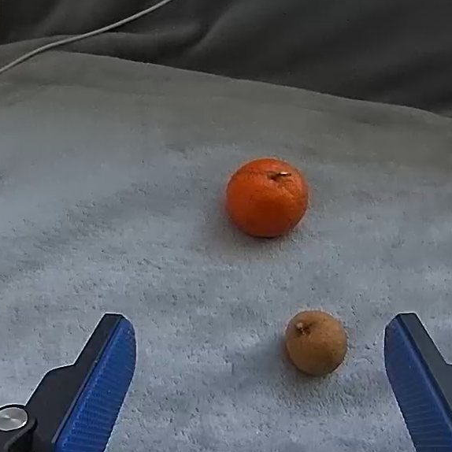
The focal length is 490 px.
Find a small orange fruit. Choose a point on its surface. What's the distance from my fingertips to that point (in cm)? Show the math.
Where the fingertips would meet: pixel (259, 322), depth ≈ 13.1 cm
Small orange fruit: pixel (268, 194), depth ≈ 23.2 cm
Ahead = object depth − fingertip depth = 23.2 − 13.1 = 10.1 cm
Right of the fingertips ≈ 0.4 cm
Down from the fingertips ≈ -3.6 cm
Straight-line distance = √(ahead² + right² + down²) = √(10.1² + 0.4² + (-3.6)²) = 10.7 cm
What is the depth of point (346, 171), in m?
0.294
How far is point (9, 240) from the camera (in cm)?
21.0
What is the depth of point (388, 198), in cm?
28.4
